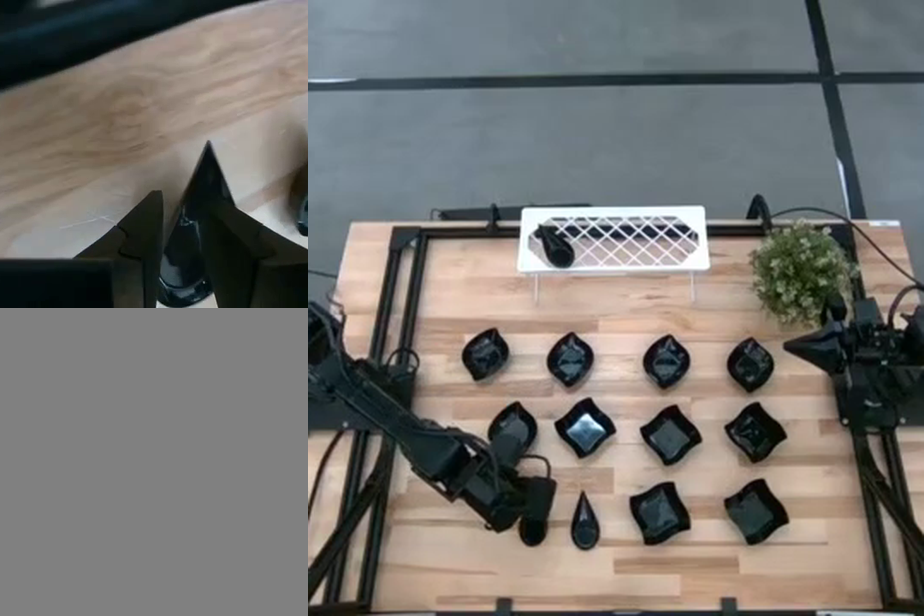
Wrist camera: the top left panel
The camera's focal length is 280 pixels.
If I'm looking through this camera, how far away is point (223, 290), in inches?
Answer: 3.1 inches
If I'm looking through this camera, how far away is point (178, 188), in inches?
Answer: 5.0 inches
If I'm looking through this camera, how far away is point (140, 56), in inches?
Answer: 3.9 inches
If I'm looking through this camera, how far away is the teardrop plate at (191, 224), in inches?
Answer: 5.1 inches
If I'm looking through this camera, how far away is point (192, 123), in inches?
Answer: 4.6 inches
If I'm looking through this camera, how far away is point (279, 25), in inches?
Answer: 4.7 inches
